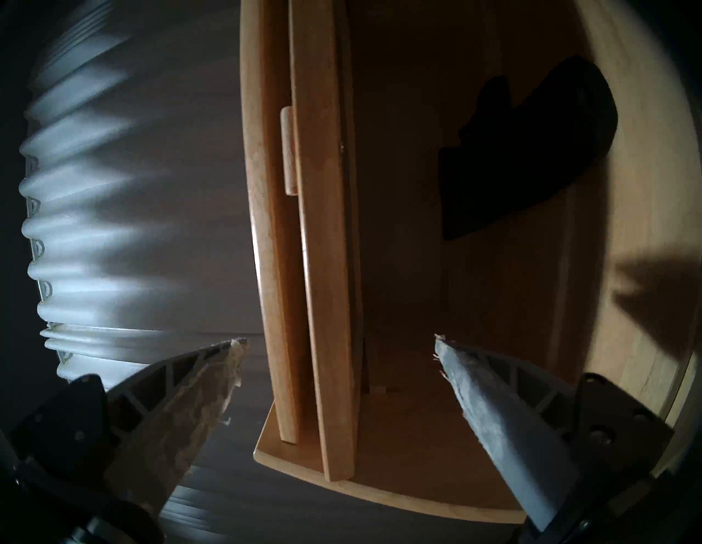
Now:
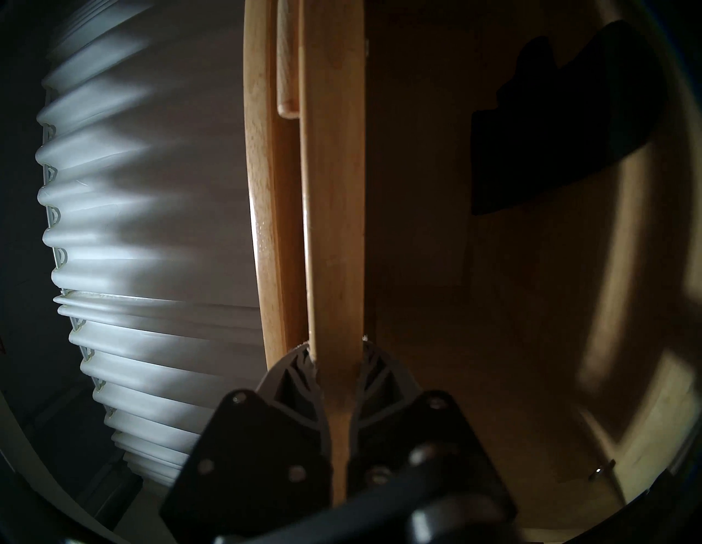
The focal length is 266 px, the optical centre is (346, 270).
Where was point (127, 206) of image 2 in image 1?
[112, 238]
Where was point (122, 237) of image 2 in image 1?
[108, 268]
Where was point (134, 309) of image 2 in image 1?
[121, 340]
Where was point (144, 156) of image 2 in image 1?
[129, 187]
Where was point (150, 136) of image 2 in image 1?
[134, 168]
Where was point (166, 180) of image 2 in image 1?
[151, 211]
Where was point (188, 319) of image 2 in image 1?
[177, 349]
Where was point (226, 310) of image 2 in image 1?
[216, 338]
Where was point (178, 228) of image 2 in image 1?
[164, 258]
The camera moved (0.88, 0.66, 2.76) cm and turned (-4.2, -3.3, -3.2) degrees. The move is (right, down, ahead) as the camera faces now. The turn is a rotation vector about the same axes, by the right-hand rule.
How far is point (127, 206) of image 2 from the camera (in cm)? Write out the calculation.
Match in image 1: (112, 238)
Lens distortion: too large to triangulate
Depth by eye ~ 102.3 cm
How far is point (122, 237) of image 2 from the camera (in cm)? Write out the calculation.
Match in image 1: (108, 268)
Lens distortion: too large to triangulate
Depth by eye ~ 105.8 cm
